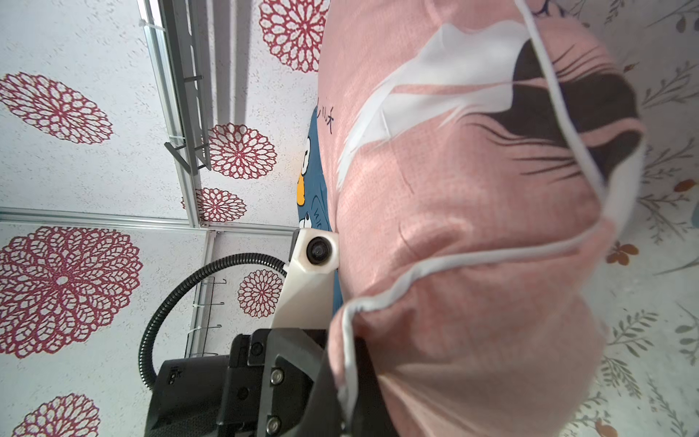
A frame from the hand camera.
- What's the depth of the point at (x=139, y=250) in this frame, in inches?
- The camera is 33.2 in from the point at (x=139, y=250).
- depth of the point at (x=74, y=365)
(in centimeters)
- Around 66.4 cm.
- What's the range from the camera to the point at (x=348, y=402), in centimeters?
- It's about 6.5 cm away.
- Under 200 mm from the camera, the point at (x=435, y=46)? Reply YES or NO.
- YES.
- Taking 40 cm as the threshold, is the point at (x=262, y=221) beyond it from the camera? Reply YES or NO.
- YES.
